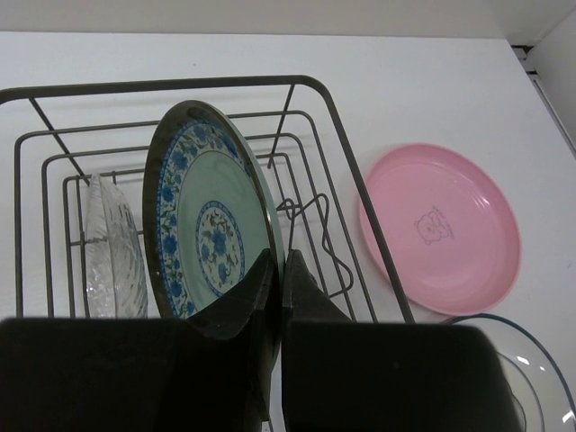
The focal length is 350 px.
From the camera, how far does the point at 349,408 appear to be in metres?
0.029

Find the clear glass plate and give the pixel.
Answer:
(112,256)

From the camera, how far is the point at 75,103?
36.1 centimetres

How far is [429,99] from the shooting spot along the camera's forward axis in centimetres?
49.0

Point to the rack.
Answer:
(336, 137)

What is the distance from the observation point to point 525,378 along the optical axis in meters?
0.362

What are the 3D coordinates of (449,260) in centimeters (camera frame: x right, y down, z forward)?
(17.2, 5.3, 39.5)

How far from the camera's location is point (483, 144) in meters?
0.483

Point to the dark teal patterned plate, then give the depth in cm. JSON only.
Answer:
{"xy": [202, 226], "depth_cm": 20.1}

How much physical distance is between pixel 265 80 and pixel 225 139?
0.147 m

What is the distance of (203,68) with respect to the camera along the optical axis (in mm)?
417

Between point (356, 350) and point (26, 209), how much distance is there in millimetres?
374

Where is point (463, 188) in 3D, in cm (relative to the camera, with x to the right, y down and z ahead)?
(20.6, -3.1, 43.4)

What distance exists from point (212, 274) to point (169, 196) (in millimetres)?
62

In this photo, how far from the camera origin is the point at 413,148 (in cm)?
42.4

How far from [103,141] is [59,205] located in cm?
7.6

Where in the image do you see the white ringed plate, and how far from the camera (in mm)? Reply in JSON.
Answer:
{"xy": [531, 379], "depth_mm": 363}

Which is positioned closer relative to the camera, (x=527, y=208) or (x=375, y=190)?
(x=375, y=190)

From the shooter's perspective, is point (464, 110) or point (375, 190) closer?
point (375, 190)

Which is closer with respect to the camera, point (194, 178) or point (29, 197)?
point (194, 178)

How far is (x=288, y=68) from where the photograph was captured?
44.8 cm
